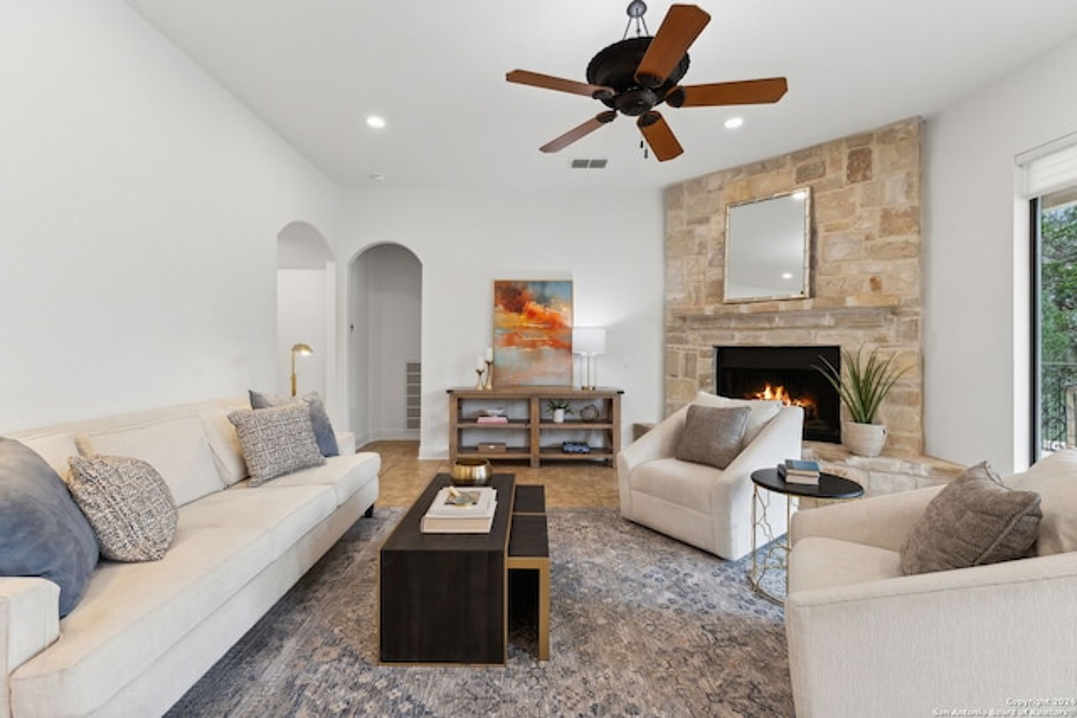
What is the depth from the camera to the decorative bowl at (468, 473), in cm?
253.7
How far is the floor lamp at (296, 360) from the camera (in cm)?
365.4
